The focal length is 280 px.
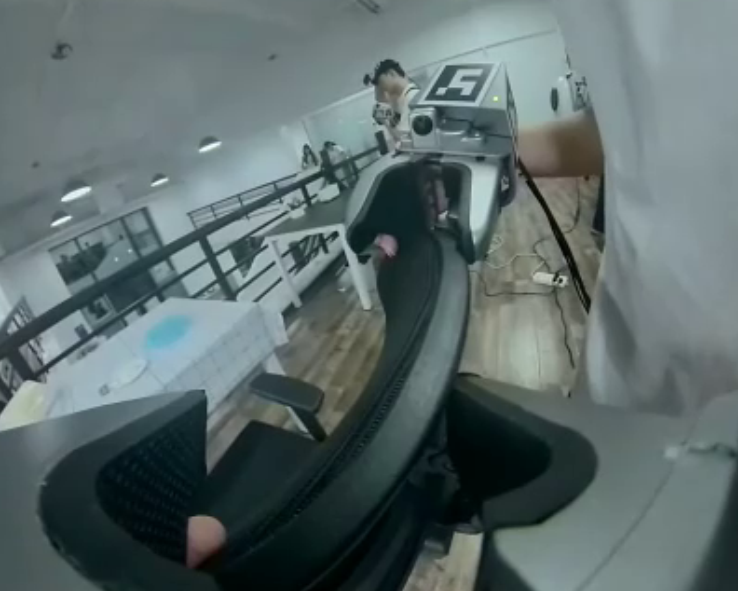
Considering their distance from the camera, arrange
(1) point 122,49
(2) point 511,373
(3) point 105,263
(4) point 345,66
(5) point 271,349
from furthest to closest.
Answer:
1. (3) point 105,263
2. (4) point 345,66
3. (1) point 122,49
4. (2) point 511,373
5. (5) point 271,349

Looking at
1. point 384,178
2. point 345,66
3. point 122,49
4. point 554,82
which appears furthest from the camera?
point 345,66

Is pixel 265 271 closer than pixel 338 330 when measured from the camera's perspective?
No

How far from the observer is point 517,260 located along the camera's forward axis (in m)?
2.193

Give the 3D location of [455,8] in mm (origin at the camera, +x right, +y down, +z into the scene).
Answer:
(1689, -4538, 3191)

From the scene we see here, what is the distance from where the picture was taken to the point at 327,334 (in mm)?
2086

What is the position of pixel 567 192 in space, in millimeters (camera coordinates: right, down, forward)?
(2438, -1119, 3011)

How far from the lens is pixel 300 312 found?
8.039 feet

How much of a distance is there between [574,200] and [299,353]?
3271 millimetres

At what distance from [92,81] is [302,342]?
13.636 feet

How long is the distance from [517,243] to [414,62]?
12.818ft

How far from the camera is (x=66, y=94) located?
1657 mm

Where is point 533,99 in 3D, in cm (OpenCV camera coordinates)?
(291.8, -308.4, 381.3)

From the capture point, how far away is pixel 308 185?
9.180 feet

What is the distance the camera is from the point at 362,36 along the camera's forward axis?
149.68 inches

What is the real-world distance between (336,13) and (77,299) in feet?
17.947

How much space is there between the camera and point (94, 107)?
7.373 ft

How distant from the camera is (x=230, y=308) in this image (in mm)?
1057

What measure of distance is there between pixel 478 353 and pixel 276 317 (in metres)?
1.094

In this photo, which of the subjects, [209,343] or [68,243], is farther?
[68,243]

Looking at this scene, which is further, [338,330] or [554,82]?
[554,82]

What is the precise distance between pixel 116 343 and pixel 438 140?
1533mm

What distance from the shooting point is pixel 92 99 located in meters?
2.093
